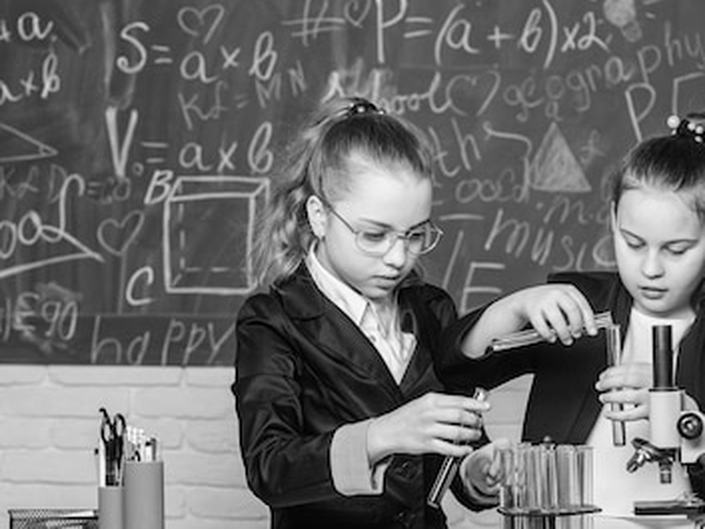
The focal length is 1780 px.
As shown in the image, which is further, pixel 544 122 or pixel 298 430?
pixel 544 122

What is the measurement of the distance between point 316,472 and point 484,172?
6.05 ft

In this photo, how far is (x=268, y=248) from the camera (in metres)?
2.69

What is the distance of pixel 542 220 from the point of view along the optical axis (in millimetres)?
3996

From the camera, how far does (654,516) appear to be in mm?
2264

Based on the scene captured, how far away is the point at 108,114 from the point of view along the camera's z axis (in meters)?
4.09

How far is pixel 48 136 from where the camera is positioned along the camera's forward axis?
4108mm

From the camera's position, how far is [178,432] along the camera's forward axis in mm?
4064

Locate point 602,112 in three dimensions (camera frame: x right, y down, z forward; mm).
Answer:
(563, -343, 3988)

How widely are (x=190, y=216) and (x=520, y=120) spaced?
0.78 m

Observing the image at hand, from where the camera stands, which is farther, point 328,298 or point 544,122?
point 544,122

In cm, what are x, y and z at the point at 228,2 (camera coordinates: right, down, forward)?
(-28, -60, 406)

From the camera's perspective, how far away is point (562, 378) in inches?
104

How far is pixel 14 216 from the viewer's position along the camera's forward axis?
411 cm

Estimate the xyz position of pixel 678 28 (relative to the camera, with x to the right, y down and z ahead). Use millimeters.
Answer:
(737, -534, 3991)

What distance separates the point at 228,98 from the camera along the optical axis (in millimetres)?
4065

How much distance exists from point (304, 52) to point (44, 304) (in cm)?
83

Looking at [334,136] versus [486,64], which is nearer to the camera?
[334,136]

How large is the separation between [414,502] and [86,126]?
184 cm

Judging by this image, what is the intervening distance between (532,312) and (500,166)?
157 centimetres

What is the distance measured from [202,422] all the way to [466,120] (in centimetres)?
91
